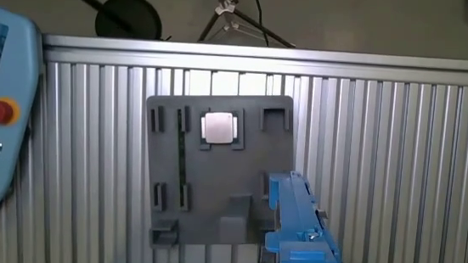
Tell me the distance from the camera to the slatted table located at <404, 166>. Answer in a sentence. Answer: The slatted table located at <404, 166> is at a depth of 49.9 cm.
Would the chip located at <219, 127> go between two walls 9 cm apart? True or false? Answer: True
If I'm looking through this camera, how far away is the chip located at <219, 127>? Answer in a sentence. Answer: The chip located at <219, 127> appears at a camera distance of 46.1 cm.
In three-dimensional space, how far apart are the slatted table located at <404, 166> and the disk located at <296, 209>? Answer in a sentence. Answer: As the crow flies, the slatted table located at <404, 166> to the disk located at <296, 209> is 37.0 cm.
Which would the camera see as farther away: the grey tray located at <219, 201> or the disk located at <296, 209>? Answer in a sentence. Answer: Between the disk located at <296, 209> and the grey tray located at <219, 201>, the one that lies farther from the camera is the grey tray.
